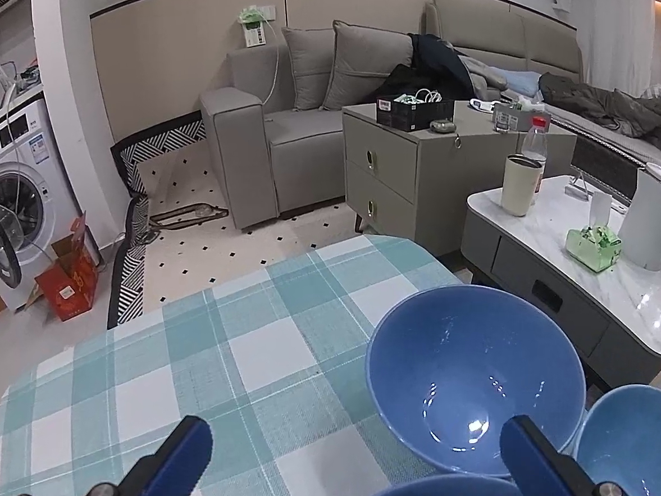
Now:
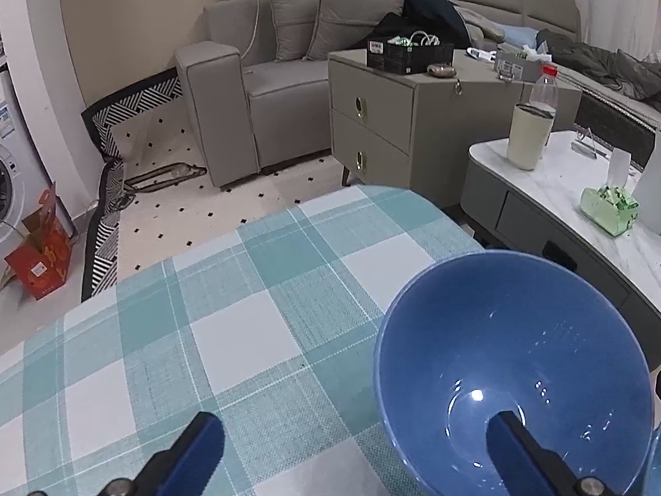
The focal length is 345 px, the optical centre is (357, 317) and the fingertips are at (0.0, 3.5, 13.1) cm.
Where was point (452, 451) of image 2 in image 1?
[428, 431]
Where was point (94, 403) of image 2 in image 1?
[144, 397]
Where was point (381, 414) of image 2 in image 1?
[376, 407]
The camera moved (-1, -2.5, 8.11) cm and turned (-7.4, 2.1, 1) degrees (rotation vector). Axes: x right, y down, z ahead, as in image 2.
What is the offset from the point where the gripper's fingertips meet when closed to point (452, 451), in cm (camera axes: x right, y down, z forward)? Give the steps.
In image 1: (428, 431)
Lens distortion: large, but it has little effect on this depth
Without the rotation = (428, 431) rotated by (7.4, -2.1, -1) degrees = (414, 382)
Parallax in y = 382 - 451 = -69 px
Pixels from centre = 382 - 317 = 65 px
Depth = (focal length · move down - pixels from centre · move ahead) / parallax = (345 · (-2.5) - 65 · 8.11) / (-69) = (-862.5 - 527.15) / (-69) = -1389.65 / (-69) = 20.1 cm
Right of the camera ≈ 6.0 cm
Down from the camera ≈ 8.4 cm
Offset = (right, down, depth) - fingertips = (6.0, 8.4, 20.1) - (0.0, 3.5, 13.1) = (6.0, 4.9, 7.0) cm
Between the fingers? no
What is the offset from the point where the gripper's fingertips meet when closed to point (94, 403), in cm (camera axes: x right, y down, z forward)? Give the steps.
In image 1: (144, 397)
Lens distortion: too large to triangulate
Estimated depth ≈ 22.9 cm
Right of the camera ≈ -22.9 cm
Down from the camera ≈ 7.4 cm
Offset = (right, down, depth) - fingertips = (-22.9, 7.4, 22.9) - (0.0, 3.5, 13.1) = (-22.9, 3.9, 9.8) cm
Between the fingers? no
